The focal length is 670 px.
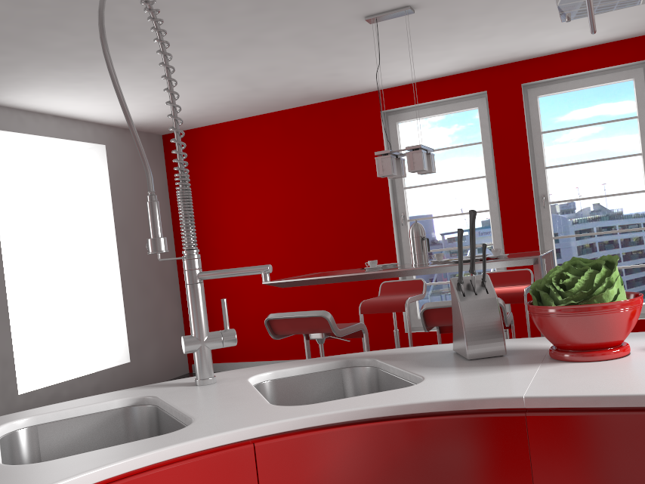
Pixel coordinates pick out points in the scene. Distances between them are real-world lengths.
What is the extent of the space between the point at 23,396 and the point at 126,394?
4351 millimetres

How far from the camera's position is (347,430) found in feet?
3.74

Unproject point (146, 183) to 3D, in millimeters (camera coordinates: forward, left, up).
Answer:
(7011, 1826, 609)

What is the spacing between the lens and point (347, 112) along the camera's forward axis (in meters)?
6.45

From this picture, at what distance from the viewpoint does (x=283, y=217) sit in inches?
267

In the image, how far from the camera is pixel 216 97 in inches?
234

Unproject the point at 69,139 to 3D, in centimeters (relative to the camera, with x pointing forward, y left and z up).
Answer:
(611, 227, 92)

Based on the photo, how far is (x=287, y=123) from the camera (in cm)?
672

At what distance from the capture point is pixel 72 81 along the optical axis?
500 centimetres

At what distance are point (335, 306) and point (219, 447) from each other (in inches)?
216

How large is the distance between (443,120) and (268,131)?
1777 mm

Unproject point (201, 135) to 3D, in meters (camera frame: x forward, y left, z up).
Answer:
(7.14, 1.28, 1.12)

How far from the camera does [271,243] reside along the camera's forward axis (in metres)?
6.84

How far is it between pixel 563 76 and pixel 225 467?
5.38 metres

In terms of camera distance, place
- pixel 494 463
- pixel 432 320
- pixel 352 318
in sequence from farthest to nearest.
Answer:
pixel 352 318 > pixel 432 320 > pixel 494 463

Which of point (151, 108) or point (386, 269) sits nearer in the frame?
point (386, 269)

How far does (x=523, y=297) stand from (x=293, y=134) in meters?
3.07

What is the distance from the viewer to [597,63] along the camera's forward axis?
18.1 feet

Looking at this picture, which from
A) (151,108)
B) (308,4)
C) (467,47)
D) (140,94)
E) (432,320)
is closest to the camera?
(432,320)

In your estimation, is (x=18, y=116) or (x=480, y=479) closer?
(x=480, y=479)

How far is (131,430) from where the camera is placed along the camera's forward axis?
58.8 inches

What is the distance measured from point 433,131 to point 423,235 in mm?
2357
